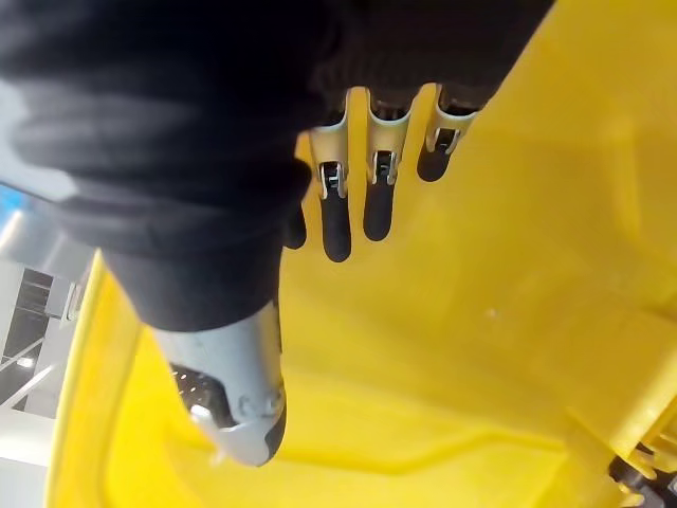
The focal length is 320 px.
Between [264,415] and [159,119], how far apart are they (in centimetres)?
5.9

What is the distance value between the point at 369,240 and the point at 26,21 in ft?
0.449

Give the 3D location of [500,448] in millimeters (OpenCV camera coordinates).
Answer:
(118, 124, 218)

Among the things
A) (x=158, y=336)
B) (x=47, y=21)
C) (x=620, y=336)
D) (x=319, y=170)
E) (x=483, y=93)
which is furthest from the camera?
(x=620, y=336)

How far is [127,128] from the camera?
0.129 feet

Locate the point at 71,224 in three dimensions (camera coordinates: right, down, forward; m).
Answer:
(-0.037, -0.006, 0.047)

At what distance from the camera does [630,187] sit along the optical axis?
19.7 centimetres

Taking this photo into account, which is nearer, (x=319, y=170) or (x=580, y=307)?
(x=319, y=170)

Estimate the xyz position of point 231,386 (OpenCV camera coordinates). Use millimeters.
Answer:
(-19, 24, 65)

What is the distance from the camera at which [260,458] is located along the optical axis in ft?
0.254

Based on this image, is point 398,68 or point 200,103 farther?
point 398,68

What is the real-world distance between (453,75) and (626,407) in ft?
0.801

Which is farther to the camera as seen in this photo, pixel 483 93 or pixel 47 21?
pixel 483 93

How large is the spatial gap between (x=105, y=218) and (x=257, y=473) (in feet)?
0.564

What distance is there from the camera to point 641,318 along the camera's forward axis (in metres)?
0.201

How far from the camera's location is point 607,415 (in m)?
0.203

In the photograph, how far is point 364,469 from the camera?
7.97 inches

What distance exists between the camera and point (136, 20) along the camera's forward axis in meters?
0.034

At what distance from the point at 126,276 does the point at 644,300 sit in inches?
11.05

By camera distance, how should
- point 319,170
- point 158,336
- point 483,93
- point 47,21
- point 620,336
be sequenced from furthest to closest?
point 620,336
point 319,170
point 483,93
point 158,336
point 47,21

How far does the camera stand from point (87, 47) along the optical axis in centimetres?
3.5

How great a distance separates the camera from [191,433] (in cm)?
14.9
